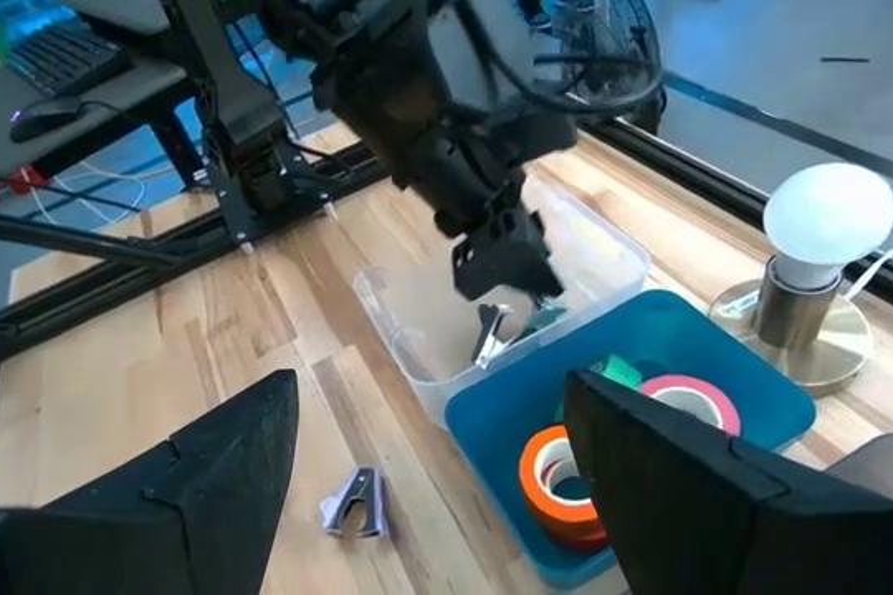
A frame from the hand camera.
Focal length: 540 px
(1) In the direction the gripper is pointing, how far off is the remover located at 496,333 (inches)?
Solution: approximately 12.2 in
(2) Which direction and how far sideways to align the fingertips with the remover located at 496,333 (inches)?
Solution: right 3.1 in
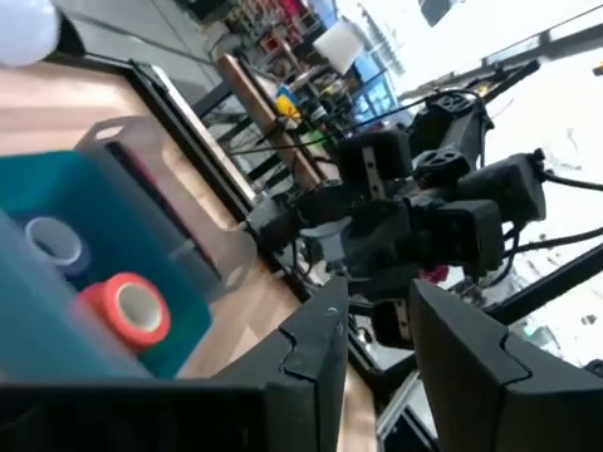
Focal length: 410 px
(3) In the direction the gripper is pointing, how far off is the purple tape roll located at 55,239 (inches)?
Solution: approximately 8.2 in
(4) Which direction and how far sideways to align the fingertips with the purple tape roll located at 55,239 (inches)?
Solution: left 9.6 in
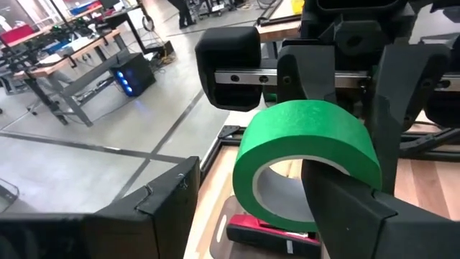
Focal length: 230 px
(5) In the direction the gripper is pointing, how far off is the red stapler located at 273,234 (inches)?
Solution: approximately 10.2 in
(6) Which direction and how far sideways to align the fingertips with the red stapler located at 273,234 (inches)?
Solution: right 2.8 in
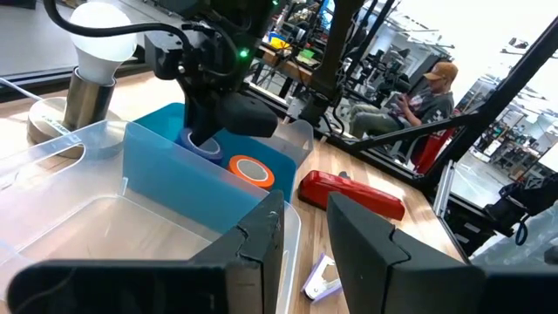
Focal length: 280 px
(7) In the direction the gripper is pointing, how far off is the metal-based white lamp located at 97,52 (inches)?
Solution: approximately 7.8 in
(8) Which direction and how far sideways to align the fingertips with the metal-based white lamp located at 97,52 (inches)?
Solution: left 7.6 in
